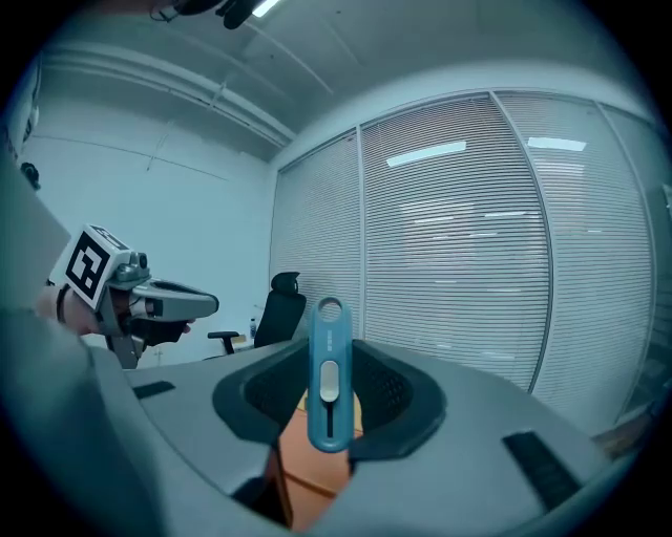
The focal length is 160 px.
Not the pixel distance, the real one: how far is the surface at 191,257 from the surface at 455,154?

About 7.5 ft.

Judging by depth only, is the surface at 253,140 nearer to the viewer than the surface at 455,154? Return a boolean.

False

How far back from the lens is the surface at 244,318?

Around 5.4 ft.

